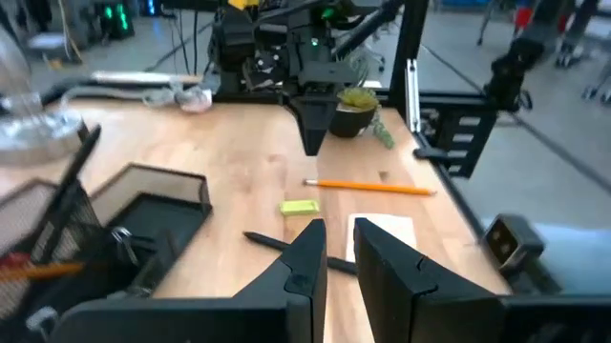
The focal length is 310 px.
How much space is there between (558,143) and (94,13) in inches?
220.96

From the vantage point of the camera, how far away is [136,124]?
0.570m

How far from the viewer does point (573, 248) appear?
576 mm

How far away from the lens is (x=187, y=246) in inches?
13.46

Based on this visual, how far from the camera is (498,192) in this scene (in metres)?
1.984

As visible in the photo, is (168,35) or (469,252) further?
(168,35)

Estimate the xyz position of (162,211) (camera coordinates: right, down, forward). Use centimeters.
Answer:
(-17.9, 4.6, 37.9)

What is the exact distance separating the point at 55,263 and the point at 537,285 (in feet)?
1.431

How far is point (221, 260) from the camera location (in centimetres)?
32.8

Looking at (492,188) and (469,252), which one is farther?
(492,188)

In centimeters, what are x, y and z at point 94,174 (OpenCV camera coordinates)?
(-30.6, 0.1, 44.0)

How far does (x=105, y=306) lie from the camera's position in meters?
0.035

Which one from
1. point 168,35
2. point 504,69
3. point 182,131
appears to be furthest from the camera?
point 168,35

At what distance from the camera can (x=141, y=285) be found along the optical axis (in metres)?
0.271

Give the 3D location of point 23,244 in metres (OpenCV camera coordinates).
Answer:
(-0.205, 0.051, 0.221)

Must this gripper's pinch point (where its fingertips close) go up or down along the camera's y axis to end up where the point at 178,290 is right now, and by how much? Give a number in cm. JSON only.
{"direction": "down", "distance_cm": 9.3}

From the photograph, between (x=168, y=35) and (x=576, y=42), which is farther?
(x=168, y=35)

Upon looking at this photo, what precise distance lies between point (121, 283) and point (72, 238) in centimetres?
6.1

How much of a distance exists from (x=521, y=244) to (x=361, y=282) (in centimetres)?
28.4

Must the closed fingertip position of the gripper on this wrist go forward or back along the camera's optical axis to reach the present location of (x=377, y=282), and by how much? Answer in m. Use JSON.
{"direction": "back", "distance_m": 0.030}

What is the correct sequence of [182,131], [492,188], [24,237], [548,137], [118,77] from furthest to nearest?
[548,137] → [492,188] → [118,77] → [182,131] → [24,237]

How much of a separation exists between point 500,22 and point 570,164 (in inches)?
176.28

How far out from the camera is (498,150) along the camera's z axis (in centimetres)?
245.3

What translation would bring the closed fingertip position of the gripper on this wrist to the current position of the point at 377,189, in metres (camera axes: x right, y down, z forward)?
(0.089, 0.002, 0.331)

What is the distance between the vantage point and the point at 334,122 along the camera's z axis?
54.3 cm

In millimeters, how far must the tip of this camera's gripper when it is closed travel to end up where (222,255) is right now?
256

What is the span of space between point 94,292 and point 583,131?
3727 mm
